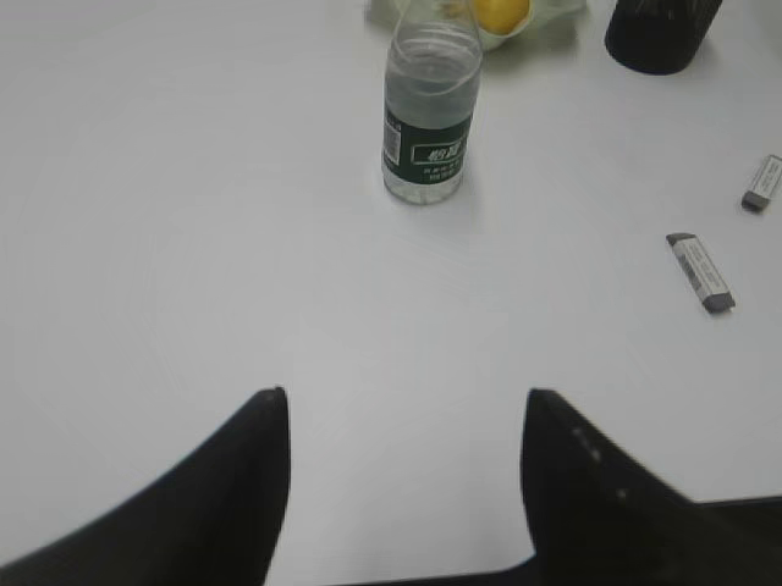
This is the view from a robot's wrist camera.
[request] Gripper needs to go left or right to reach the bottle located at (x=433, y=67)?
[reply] Right.
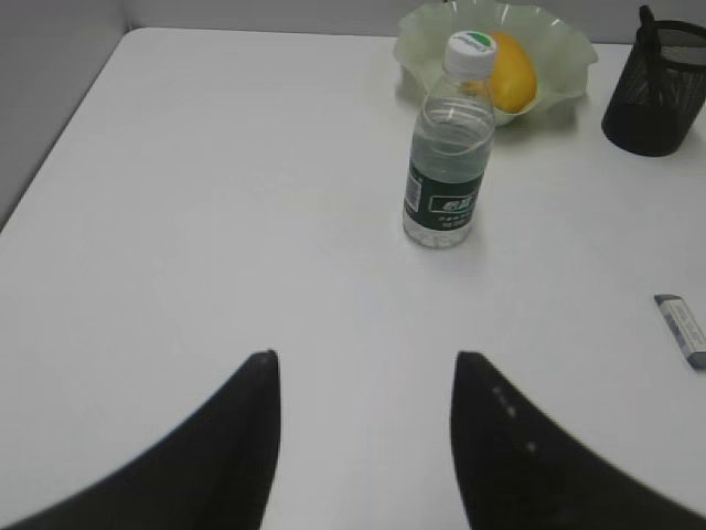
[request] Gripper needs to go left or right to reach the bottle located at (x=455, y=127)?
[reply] Right.
